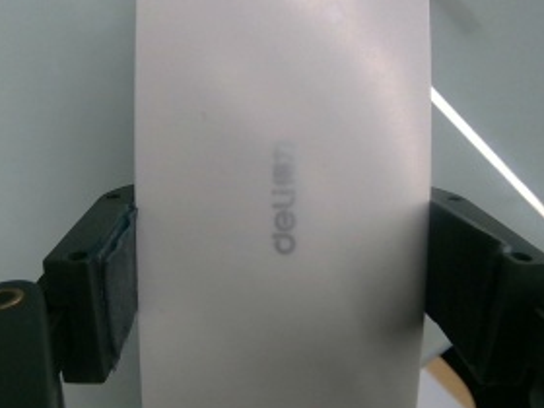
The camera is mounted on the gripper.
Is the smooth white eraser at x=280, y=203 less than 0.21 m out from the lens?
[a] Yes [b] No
a
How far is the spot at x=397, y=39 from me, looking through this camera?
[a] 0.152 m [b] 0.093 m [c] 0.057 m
b
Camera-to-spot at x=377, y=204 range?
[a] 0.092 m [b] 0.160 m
a
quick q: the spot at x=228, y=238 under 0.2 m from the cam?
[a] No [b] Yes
b
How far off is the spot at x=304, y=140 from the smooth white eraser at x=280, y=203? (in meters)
0.014 m
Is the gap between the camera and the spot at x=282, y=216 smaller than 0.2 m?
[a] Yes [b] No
a
